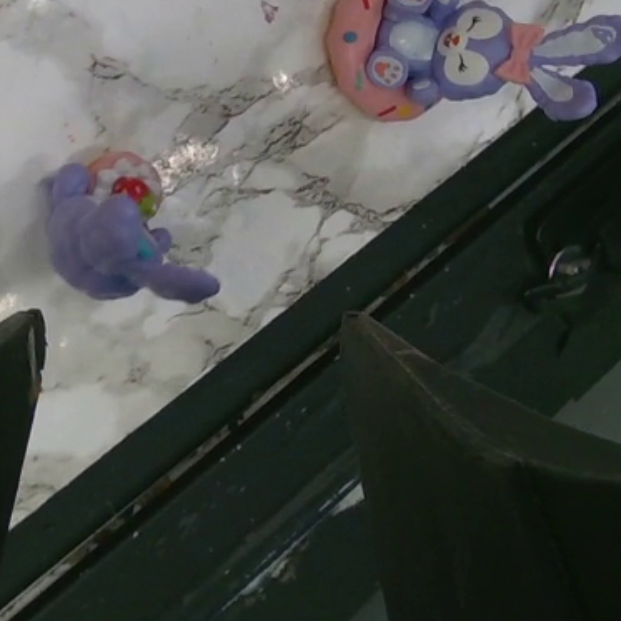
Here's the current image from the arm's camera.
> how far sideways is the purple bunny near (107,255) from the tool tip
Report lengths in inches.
0.9 inches to the left
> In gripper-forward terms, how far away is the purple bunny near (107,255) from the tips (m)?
about 0.027 meters
